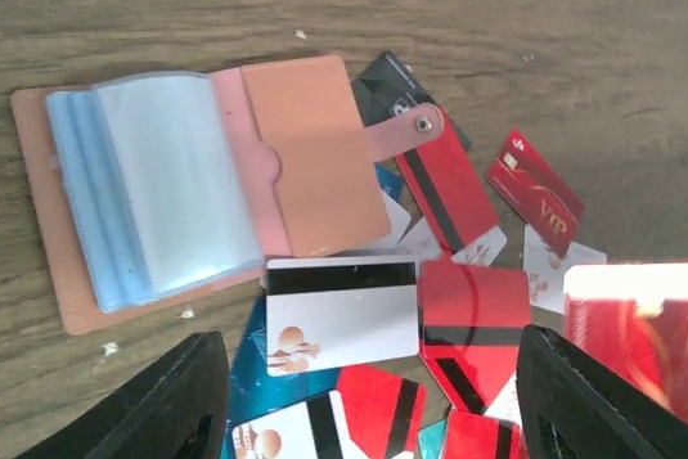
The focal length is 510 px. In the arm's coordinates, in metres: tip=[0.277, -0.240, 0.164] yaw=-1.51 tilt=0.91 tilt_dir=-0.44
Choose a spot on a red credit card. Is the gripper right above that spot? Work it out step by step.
Red credit card: pixel (521, 172)
Where the gripper would land: (191, 355)
Gap right in the image ≈ 0.215 m
Gap up in the image ≈ 0.120 m
Image right, in the arm's axes = (cos(yaw), sin(yaw)) = (cos(-1.51), sin(-1.51)) = (0.061, -0.998)
Image up, in the arm's axes = (-sin(yaw), cos(yaw)) = (0.998, 0.061)
Move = gap right · image right + gap up · image up = 0.215 · (0.061, -0.998) + 0.120 · (0.998, 0.061) = (0.133, -0.207) m
New position = tip + move = (0.277, -0.240) + (0.133, -0.207) = (0.410, -0.447) m
Length of the move = √(0.133² + (-0.207)²) = 0.246 m
Lined up (within 0.02 m)? 0.246 ≥ 0.02, so no
